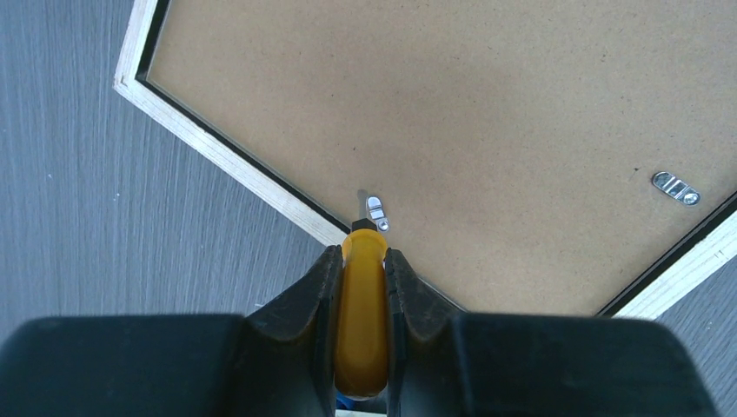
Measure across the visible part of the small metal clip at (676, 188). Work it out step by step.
Actual size ≈ 2.3 cm
Edges: (655, 175), (697, 202)
Size in pixels = √((697 − 655)² + (202 − 175)²) = 50 px
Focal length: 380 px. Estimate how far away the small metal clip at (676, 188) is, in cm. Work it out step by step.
Depth = focal length × actual size ÷ size in pixels = 380 × 2.3 ÷ 50 = 17.5 cm
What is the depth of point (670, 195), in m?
0.176
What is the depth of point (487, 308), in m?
0.220
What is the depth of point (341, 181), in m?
0.225
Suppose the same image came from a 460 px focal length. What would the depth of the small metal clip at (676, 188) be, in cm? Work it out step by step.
Depth = focal length × actual size ÷ size in pixels = 460 × 2.3 ÷ 50 = 21.2 cm
